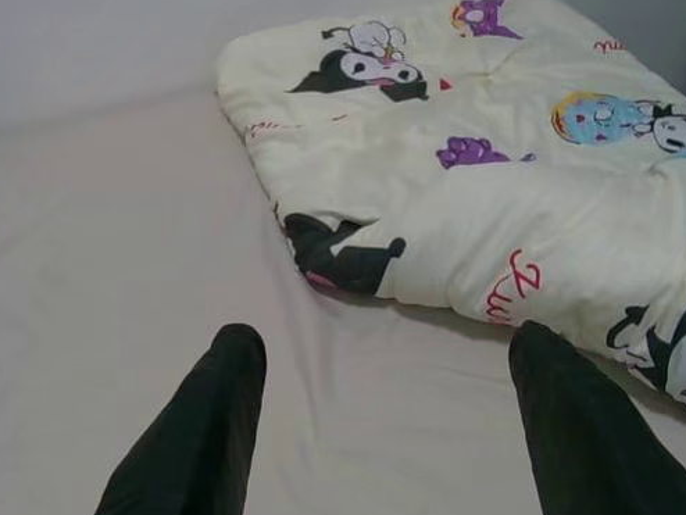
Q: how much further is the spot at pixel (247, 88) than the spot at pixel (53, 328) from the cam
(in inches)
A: 9.2 inches
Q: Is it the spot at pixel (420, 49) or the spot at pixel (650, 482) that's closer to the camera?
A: the spot at pixel (650, 482)
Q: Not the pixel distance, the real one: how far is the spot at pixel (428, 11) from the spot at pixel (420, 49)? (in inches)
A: 3.8 inches
